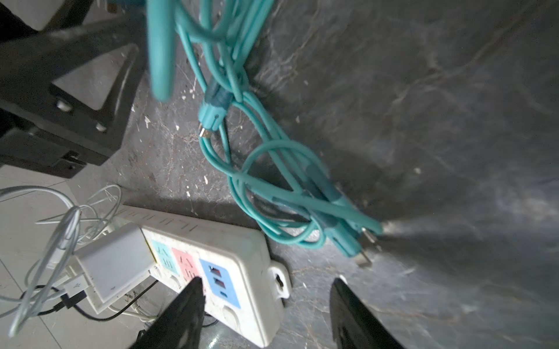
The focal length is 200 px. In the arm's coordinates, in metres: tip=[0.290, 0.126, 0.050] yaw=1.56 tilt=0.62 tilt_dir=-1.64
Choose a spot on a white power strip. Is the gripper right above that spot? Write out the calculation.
White power strip: at (242, 256)
Going straight down, the gripper lands at: (301, 236)
Gap right in the picture: about -0.029 m
Gap up in the picture: about -0.011 m
Picture right, in the arm's axes = (cos(yaw), sin(yaw)) = (cos(1.56), sin(1.56)) = (0.011, 1.000)
Picture up, in the arm's axes = (-sin(yaw), cos(yaw)) = (-1.000, 0.011)
Move = gap right * picture right + gap up * picture up = -0.029 * (0.011, 1.000) + (-0.011) * (-1.000, 0.011) = (0.011, -0.029) m
Target = tip + move = (0.290, 0.126) + (0.011, -0.029) = (0.301, 0.097) m
Length of the move = sqrt(0.011^2 + (-0.029)^2) = 0.031 m
Lined up (within 0.02 m)? 0.031 >= 0.02, so no
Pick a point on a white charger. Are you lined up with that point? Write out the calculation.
White charger: at (111, 262)
Going straight down, the gripper lands at: (301, 236)
Gap right in the picture: about -0.161 m
Gap up in the picture: about -0.064 m
Picture right, in the arm's axes = (cos(yaw), sin(yaw)) = (cos(1.56), sin(1.56)) = (0.011, 1.000)
Picture up, in the arm's axes = (-sin(yaw), cos(yaw)) = (-1.000, 0.011)
Move = gap right * picture right + gap up * picture up = -0.161 * (0.011, 1.000) + (-0.064) * (-1.000, 0.011) = (0.062, -0.162) m
Target = tip + move = (0.290, 0.126) + (0.062, -0.162) = (0.352, -0.036) m
Length of the move = sqrt(0.062^2 + (-0.162)^2) = 0.173 m
Lined up (within 0.02 m)? 0.173 >= 0.02, so no
